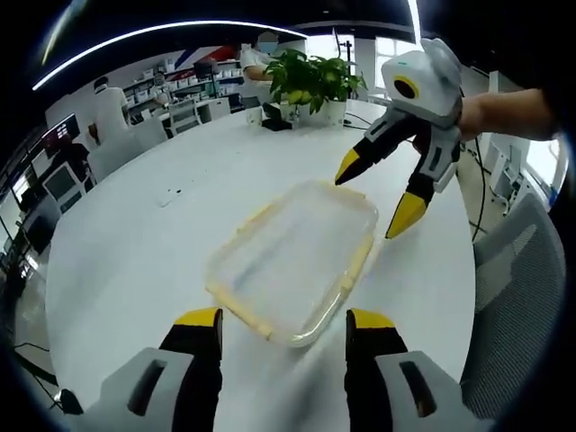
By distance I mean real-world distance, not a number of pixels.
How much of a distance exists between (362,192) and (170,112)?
305.6 cm

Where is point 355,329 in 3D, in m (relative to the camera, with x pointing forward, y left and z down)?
(0.079, -0.035, 0.054)

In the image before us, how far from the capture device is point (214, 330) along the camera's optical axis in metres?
0.079

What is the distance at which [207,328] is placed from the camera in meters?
0.080

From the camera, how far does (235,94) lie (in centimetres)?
391.7

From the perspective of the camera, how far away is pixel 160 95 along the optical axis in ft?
9.979

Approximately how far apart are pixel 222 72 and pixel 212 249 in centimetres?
589.8

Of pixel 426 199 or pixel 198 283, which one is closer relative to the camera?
pixel 426 199

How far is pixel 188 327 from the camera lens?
7.6 cm

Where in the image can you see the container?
(292, 261)

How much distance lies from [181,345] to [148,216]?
1.174ft

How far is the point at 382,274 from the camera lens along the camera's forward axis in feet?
0.698

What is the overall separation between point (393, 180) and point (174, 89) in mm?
5520

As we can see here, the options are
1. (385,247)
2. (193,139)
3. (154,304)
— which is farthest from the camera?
(193,139)

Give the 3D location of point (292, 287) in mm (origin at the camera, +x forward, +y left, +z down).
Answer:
(198, -8, 71)

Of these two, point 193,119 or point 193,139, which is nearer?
point 193,139

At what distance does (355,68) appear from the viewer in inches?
143.74

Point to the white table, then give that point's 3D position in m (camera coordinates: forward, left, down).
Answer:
[135, 261], at (0.237, 0.246, 0.065)

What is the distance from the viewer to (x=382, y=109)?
1.192 meters
